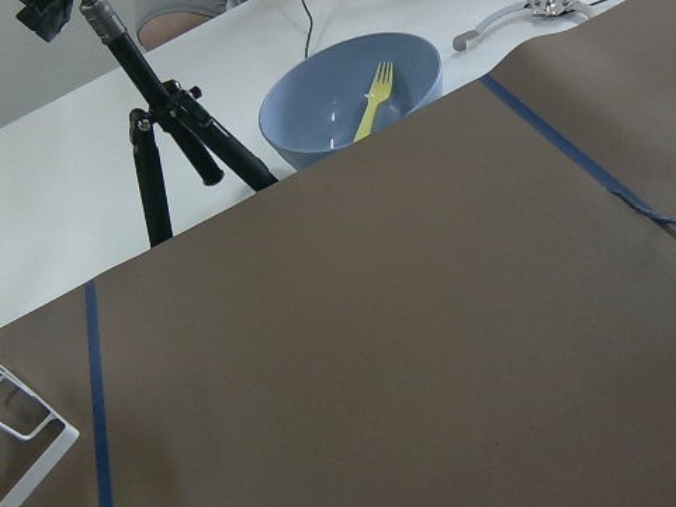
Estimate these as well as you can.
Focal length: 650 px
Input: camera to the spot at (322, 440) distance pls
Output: Approximately 15.8 in
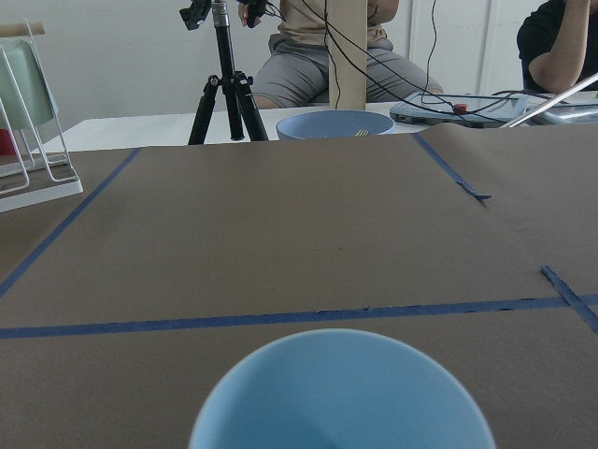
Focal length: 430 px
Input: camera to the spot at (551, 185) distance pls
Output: Approximately 17.7 in
